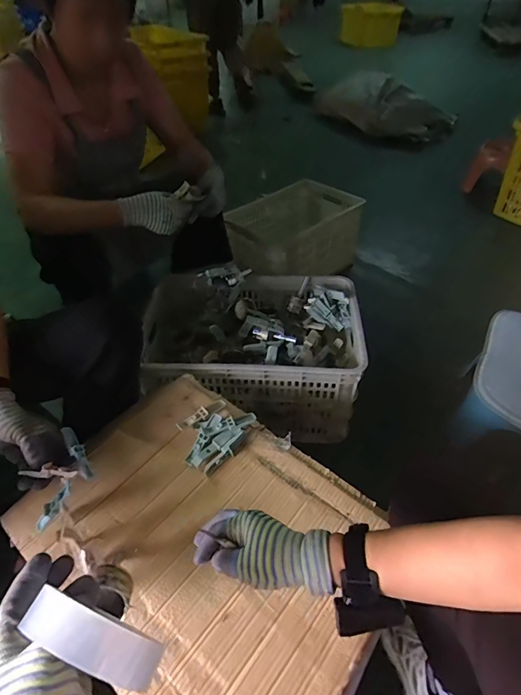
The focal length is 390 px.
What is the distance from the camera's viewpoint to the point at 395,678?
67.5cm

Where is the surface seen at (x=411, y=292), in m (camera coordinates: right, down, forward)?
(0.560, -0.205, 1.444)

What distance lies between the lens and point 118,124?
1020mm

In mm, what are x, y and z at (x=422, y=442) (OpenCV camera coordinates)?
(426, 249, 1027)

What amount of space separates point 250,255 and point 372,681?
1121 mm

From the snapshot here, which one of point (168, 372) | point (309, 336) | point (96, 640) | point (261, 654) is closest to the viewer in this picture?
point (96, 640)

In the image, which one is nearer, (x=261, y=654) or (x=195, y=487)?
(x=261, y=654)

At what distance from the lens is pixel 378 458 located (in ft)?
3.628

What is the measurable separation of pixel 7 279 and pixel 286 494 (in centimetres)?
182.3

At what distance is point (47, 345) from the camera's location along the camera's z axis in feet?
2.420

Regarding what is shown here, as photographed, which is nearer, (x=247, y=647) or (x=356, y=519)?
(x=247, y=647)

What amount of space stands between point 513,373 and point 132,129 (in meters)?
1.154

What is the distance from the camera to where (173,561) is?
0.560m

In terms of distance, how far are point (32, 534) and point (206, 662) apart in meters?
0.315

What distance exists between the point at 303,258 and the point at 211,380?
2.283 feet

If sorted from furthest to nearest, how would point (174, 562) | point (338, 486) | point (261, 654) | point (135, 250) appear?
1. point (135, 250)
2. point (338, 486)
3. point (174, 562)
4. point (261, 654)

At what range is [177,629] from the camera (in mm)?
504

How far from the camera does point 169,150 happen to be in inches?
45.93

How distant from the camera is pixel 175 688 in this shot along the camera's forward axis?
46.2 cm

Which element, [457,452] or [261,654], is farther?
[457,452]

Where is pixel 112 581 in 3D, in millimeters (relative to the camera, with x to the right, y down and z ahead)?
(-178, 281, 468)

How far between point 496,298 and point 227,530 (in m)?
1.345

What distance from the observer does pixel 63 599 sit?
29.8 centimetres
